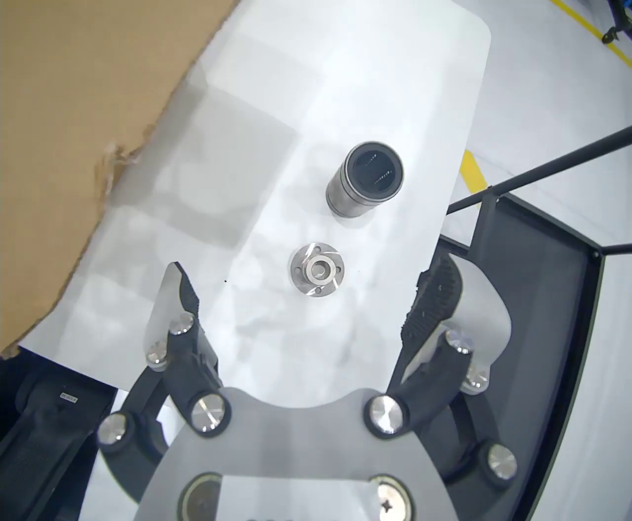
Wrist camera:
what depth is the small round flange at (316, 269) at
Along the camera's viewing axis, the small round flange at (316, 269) is 24.6cm out.
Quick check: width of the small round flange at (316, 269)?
The real-world width of the small round flange at (316, 269) is close to 5.8cm.
